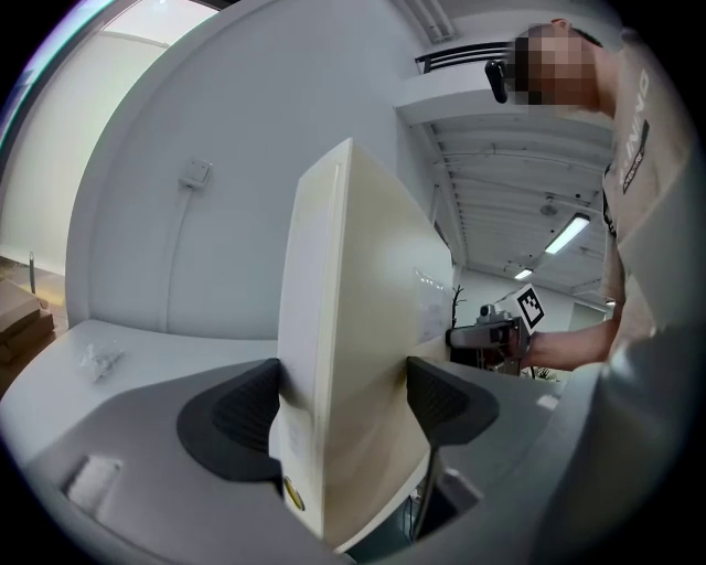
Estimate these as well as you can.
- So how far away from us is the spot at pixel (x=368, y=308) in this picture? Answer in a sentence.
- The spot at pixel (x=368, y=308) sits about 0.073 metres away.
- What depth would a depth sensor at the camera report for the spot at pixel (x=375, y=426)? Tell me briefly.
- Around 0.072 metres.
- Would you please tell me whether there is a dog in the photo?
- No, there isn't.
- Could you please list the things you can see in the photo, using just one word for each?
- Gripper, box, person, wall, table, marker, lights, ceiling, railing, cardboard
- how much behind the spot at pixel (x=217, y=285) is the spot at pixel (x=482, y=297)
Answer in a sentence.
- I'd say 3.556 metres.
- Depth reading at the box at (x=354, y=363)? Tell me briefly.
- Somewhere near 0.064 metres.
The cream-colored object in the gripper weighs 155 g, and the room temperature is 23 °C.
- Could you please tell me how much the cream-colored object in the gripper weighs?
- The cream-colored object weighs 155 g.
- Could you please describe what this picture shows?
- A gripper with black fingers holds a cream-colored, box-like object over a pale surface, while a person with a blurred face stands on the right holding a device with a black-and-white square marker near it.
